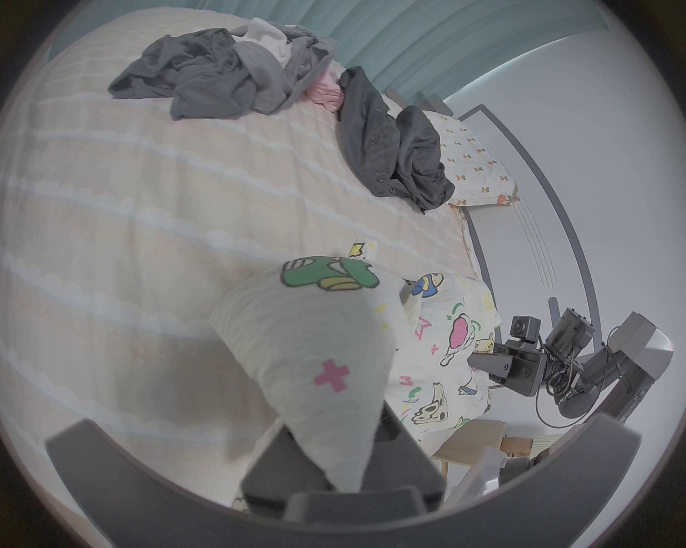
Please tell me the depth of the point at (246,274) as seen from the camera.
a. 0.148m b. 0.227m
-> a.
What depth would a depth sensor at the camera report for the point at (493,231)?
a. 0.697m b. 0.406m
-> a.
From where this photo was taken, how far away is the point at (204,190)?
a. 0.049m b. 0.140m c. 0.083m d. 0.029m
-> b.
What's the distance from my viewpoint to the point at (497,361)?
a. 0.152m b. 0.260m
-> a.
What's the distance to the point at (490,271) from the camera position?
a. 0.320m b. 0.146m c. 0.701m
-> c.
How far is it from the point at (490,271) over to the point at (493,231)?
a. 0.037m b. 0.186m c. 0.108m d. 0.063m
-> b.
Depth reading at the point at (491,222)?
a. 5.882m b. 0.707m c. 1.432m d. 2.902m
-> b.
